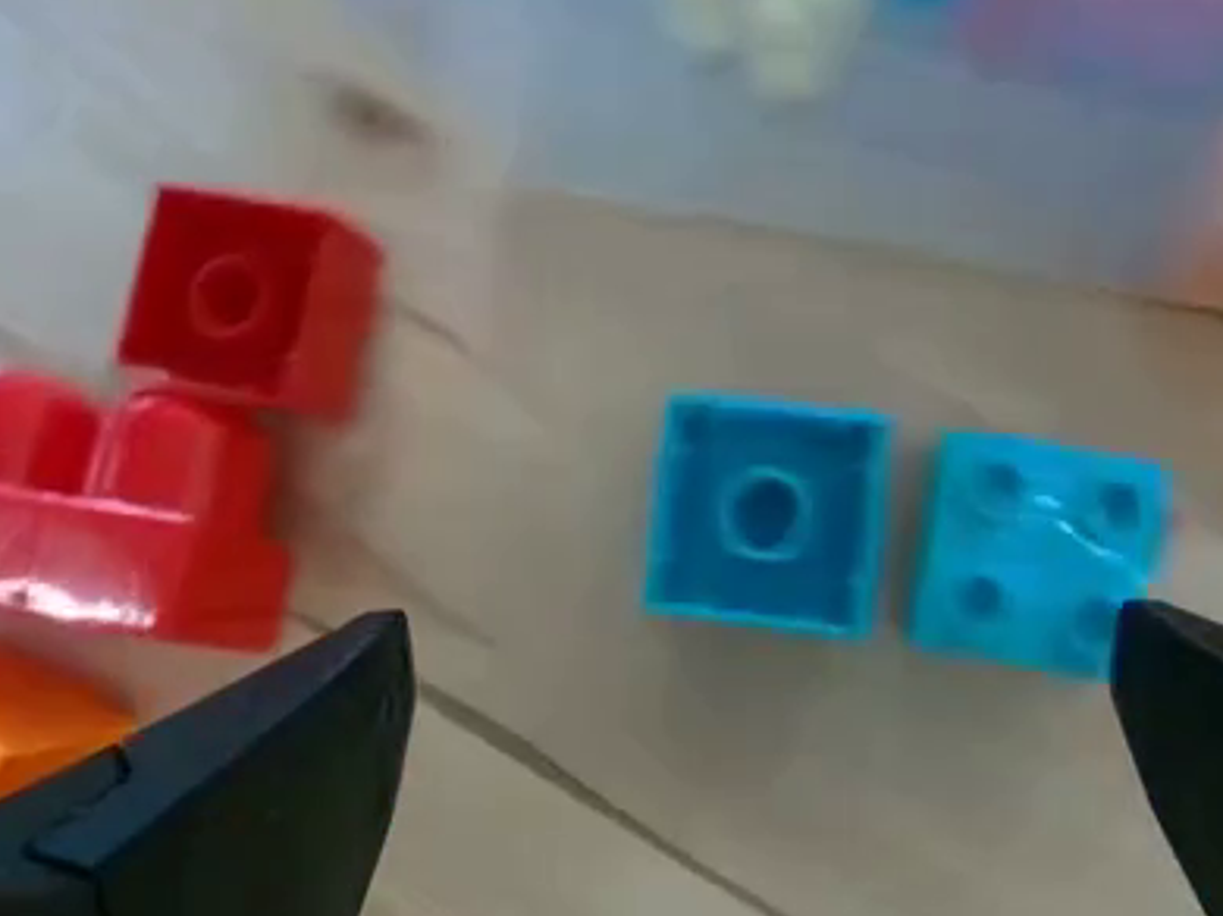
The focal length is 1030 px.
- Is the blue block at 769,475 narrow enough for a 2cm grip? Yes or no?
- No
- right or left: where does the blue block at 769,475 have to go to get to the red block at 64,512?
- Left
